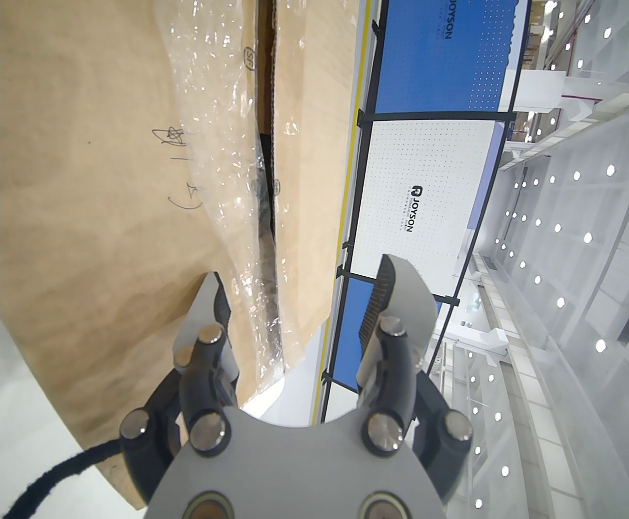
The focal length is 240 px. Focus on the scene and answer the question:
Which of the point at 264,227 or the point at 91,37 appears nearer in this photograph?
the point at 91,37

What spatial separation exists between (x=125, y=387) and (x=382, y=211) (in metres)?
2.246

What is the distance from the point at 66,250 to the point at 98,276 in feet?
0.047

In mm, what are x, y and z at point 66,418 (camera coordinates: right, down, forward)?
(-93, 60, 86)

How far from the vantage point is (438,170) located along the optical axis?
1878 millimetres

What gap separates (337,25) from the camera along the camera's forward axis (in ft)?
0.548

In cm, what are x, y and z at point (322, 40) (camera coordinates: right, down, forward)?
(1.1, -15.5, 15.5)

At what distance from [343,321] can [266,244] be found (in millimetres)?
2554

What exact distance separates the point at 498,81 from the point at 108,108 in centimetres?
239.0

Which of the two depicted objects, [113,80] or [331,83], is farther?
[331,83]

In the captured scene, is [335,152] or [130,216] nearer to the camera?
[130,216]

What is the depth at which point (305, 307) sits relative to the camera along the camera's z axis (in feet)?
0.756

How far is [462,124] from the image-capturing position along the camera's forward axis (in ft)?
5.641

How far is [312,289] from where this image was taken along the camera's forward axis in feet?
0.769

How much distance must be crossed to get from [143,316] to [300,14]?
0.625 feet

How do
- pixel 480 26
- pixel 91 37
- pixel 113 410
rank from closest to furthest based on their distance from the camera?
pixel 91 37, pixel 113 410, pixel 480 26

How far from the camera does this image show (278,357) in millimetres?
209

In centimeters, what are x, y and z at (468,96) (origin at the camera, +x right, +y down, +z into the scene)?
(120.1, -122.7, 162.8)

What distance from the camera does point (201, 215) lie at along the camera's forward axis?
0.382ft

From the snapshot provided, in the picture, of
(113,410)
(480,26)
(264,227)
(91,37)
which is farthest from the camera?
(480,26)

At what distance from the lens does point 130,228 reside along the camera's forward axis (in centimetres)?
9.1

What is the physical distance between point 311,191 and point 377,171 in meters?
2.113

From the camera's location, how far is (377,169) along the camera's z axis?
2068mm
